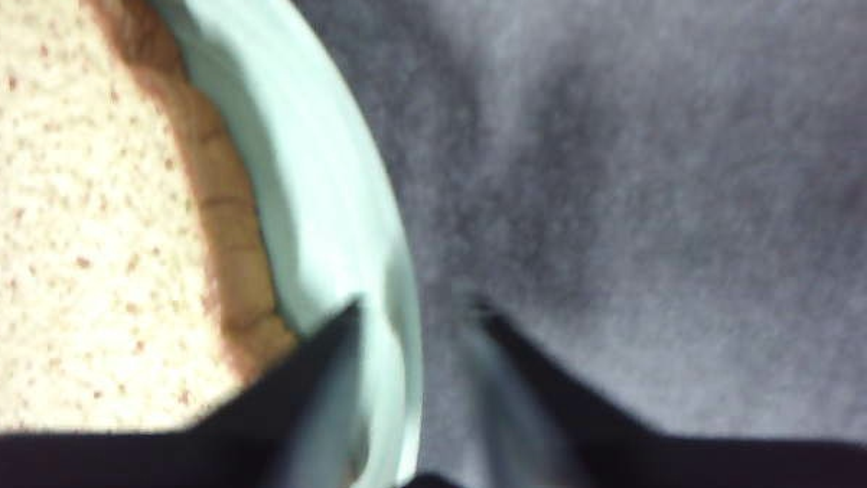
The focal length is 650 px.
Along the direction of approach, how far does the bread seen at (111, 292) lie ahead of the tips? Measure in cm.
2.8
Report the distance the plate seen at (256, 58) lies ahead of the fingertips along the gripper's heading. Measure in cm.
4.5
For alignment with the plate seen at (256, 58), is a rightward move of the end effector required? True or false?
False.
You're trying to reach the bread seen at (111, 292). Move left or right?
left
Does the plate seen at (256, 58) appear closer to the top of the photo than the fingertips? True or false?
True.
